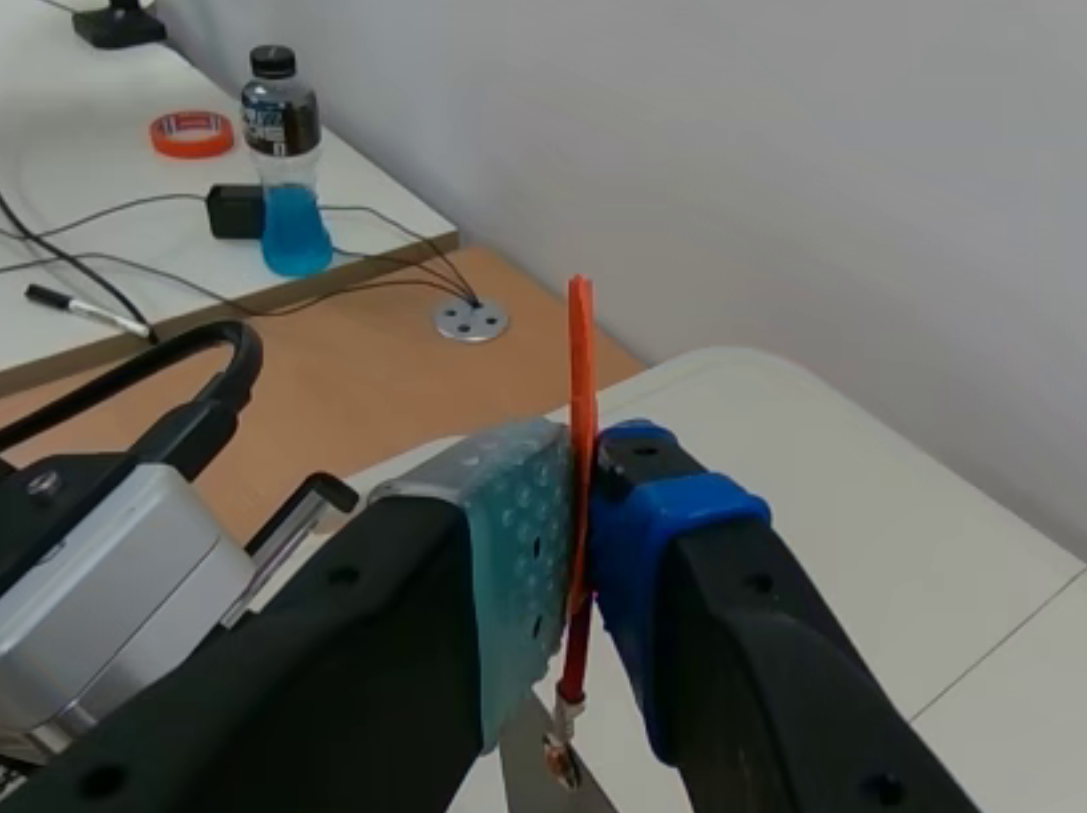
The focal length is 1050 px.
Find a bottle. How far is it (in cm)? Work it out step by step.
Location: (280, 104)
Endpoints: (273, 45), (298, 274)
Apparent span = sqrt((298 - 273)**2 + (274 - 45)**2) = 230 px
Actual span ~ 22.7 cm
Depth = focal length * actual span / apparent span = 1050 * 22.7 / 230 = 103.6 cm
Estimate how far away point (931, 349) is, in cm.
77.5
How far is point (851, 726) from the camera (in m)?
0.072
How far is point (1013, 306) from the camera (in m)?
0.710
